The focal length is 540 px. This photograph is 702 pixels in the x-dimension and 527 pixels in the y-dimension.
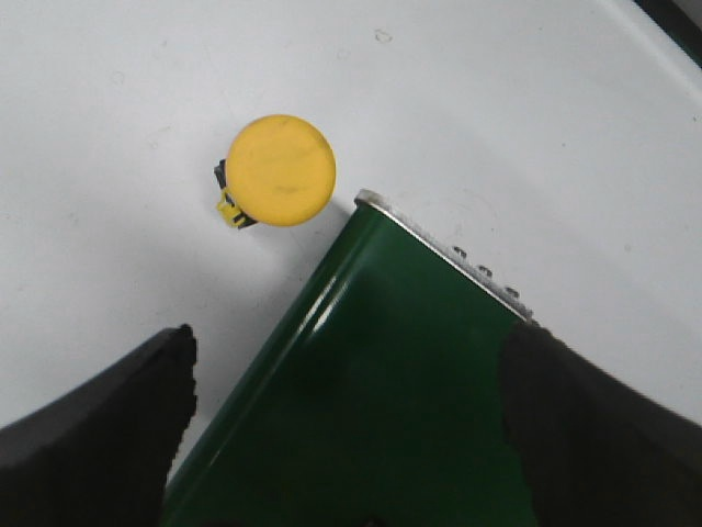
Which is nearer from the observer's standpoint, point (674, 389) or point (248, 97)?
point (248, 97)

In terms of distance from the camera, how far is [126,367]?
9.4cm

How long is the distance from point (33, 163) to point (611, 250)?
11.69 inches

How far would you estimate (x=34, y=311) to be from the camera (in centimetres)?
23.2

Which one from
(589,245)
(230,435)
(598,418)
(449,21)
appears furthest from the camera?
(589,245)

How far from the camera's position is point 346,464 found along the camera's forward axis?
0.645 feet

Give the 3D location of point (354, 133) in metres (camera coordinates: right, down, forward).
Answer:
(0.002, -0.053, 0.270)

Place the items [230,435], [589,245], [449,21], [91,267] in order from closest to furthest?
[230,435] → [91,267] → [449,21] → [589,245]

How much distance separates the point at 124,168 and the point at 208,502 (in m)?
0.14

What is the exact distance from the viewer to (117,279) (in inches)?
9.46

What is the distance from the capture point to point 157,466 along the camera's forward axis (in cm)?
10.0

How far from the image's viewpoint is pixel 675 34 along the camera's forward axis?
32.2cm

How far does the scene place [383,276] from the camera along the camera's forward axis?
0.20 metres

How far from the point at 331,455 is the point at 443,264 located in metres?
0.08

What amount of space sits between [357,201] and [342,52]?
99mm

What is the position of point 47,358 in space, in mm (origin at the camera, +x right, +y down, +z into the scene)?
(-130, 51, 233)

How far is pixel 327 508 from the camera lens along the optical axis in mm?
195

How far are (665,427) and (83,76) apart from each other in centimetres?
24.9

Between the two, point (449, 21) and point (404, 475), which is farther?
point (449, 21)

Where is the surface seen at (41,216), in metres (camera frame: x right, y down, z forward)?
(-0.133, -0.010, 0.233)

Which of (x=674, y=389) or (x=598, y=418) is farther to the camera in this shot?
(x=674, y=389)

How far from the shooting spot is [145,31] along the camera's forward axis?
0.804ft
